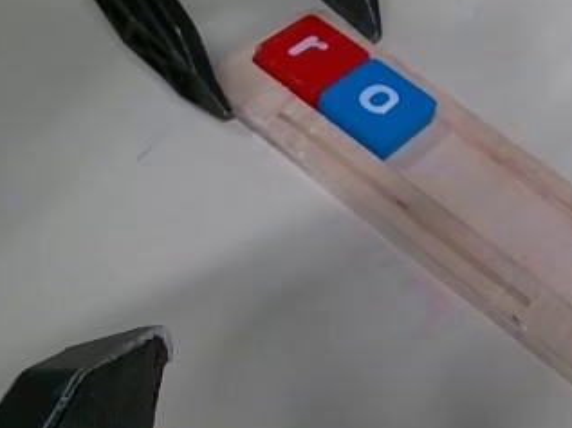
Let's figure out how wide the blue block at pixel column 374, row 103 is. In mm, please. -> ~33 millimetres
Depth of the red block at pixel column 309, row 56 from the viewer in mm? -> ~258 millimetres
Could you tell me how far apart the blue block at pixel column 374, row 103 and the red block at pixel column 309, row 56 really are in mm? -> ~31 millimetres
